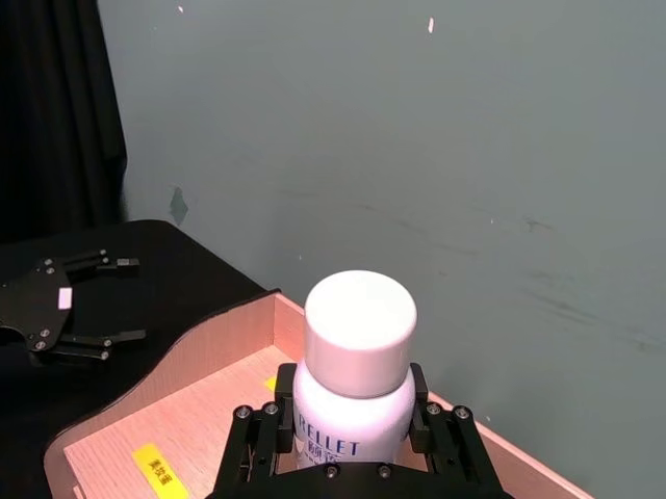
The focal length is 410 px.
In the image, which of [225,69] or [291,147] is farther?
[225,69]

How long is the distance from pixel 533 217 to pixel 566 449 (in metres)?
0.211

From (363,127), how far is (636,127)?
238mm

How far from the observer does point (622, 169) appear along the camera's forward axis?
28.4 cm

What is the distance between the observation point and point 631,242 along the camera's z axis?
0.291m

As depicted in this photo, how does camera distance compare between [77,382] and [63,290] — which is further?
[77,382]

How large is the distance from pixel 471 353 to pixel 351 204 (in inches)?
8.08

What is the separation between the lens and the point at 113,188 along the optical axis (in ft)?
3.041

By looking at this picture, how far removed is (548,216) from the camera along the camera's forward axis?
0.325 m

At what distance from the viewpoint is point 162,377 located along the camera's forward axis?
0.977 ft

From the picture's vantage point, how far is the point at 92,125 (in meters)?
0.828

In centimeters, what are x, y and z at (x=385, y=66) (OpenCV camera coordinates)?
(5.4, -17.9, 39.7)

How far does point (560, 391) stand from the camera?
0.353 m

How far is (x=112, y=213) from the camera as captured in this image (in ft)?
3.040

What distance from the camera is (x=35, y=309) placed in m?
0.304

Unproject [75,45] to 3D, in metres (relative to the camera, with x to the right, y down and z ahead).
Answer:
(-0.492, -0.396, 0.783)

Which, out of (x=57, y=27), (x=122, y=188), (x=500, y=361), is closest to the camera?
(x=500, y=361)

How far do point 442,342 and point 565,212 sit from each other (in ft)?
0.591

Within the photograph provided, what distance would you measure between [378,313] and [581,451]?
0.343 metres

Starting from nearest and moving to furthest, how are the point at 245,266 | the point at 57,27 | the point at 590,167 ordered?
the point at 590,167
the point at 245,266
the point at 57,27

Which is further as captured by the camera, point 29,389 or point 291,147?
point 291,147

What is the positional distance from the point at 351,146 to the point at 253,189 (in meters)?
0.200

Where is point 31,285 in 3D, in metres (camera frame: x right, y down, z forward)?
(-0.232, 0.028, 0.316)
